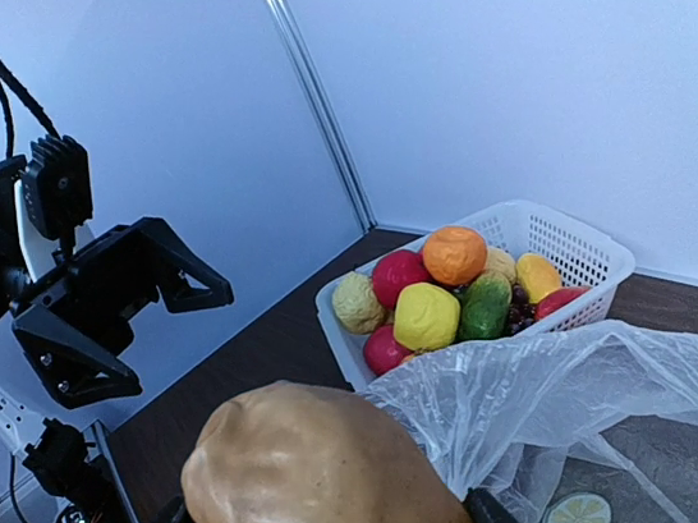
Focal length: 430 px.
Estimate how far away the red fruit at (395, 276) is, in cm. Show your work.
True size ≈ 6.9 cm
Edge pixels: (375, 292), (421, 257)
Size in pixels = √((421 − 375)² + (292 − 257)²) = 58 px
Distance = focal length × true size / size in pixels = 430 × 6.9 / 58 = 51.2 cm
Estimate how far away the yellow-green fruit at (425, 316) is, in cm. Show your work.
True size ≈ 6.7 cm
Edge pixels: (395, 313), (458, 320)
Size in pixels = √((458 − 395)² + (320 − 313)²) = 63 px
Distance = focal length × true size / size in pixels = 430 × 6.7 / 63 = 45.7 cm
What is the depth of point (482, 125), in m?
0.63
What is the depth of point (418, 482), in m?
0.08
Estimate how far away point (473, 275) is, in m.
0.47
